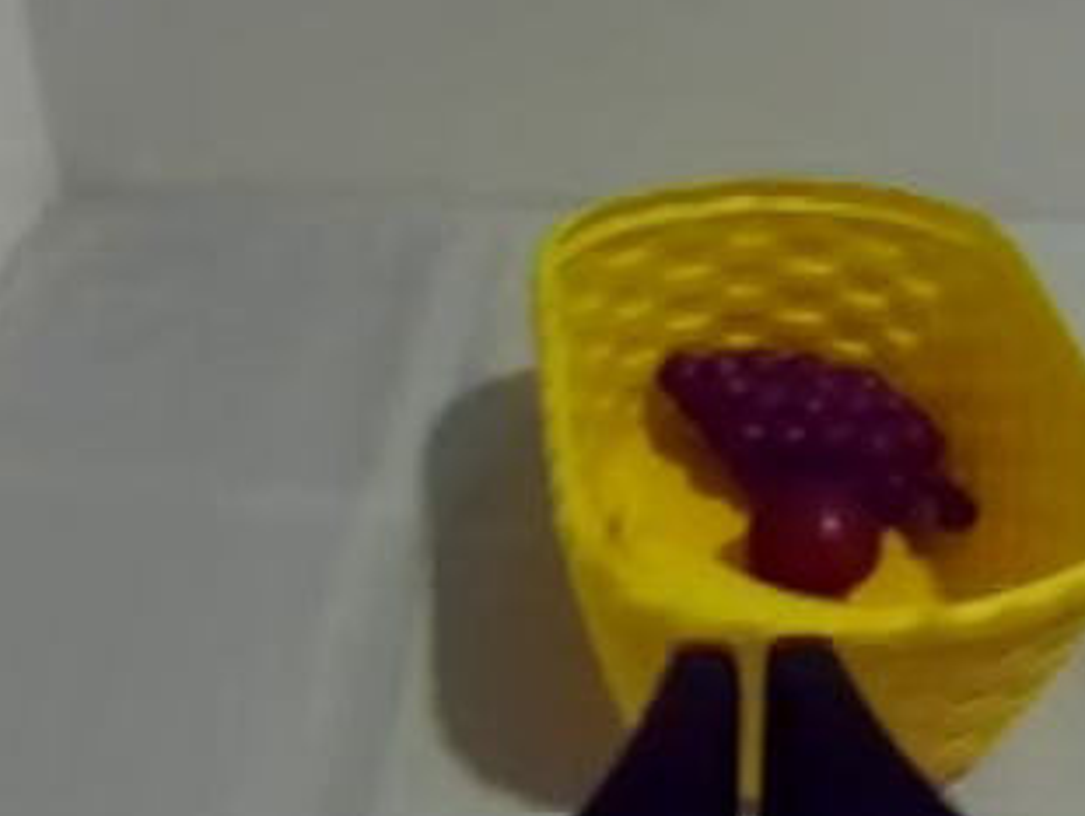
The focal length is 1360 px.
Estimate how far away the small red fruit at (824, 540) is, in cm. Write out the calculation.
Physical size ≈ 5.0 cm
Opposite edges: (750, 522), (879, 554)
Size in pixels = √((879 − 750)² + (554 − 522)²) = 133 px
Distance = focal length × physical size ÷ size in pixels = 1360 × 5.0 ÷ 133 = 51.1 cm
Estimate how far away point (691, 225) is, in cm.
54.5
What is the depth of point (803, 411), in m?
0.54
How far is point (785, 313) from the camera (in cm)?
57.9
